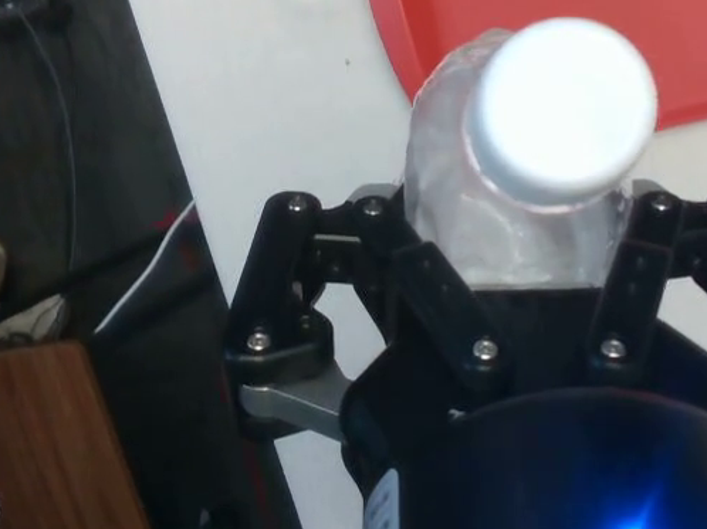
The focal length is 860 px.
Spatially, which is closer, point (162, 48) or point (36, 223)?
point (162, 48)

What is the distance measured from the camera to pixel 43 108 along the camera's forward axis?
1.738 m

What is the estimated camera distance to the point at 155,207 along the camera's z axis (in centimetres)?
168.9

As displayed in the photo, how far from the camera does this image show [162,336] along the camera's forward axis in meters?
1.768

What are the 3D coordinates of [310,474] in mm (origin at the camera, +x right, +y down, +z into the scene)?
(-39, 189, 774)

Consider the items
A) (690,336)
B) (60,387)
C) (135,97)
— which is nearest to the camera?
(690,336)

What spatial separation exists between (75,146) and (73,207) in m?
0.119

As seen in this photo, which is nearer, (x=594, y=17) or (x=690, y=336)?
(x=594, y=17)

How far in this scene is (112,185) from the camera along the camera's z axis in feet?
5.590

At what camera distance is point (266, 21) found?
66.1cm

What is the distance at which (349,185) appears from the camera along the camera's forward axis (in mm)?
676

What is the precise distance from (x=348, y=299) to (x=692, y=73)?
0.309 m

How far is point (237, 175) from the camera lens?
708 mm

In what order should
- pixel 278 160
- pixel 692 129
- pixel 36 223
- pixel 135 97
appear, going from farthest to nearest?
pixel 36 223 → pixel 135 97 → pixel 278 160 → pixel 692 129

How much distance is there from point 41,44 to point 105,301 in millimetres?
498

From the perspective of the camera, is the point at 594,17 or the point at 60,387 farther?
the point at 60,387

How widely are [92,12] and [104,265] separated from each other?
18.79 inches

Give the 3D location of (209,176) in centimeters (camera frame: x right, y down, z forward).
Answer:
(-11.8, -7.2, 71.8)

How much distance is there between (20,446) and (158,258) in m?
0.575

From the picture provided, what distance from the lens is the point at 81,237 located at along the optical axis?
176.4 centimetres

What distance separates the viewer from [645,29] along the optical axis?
0.570m

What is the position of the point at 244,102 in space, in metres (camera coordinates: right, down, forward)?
(-0.085, -0.127, 0.687)

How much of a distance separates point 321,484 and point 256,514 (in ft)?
3.676
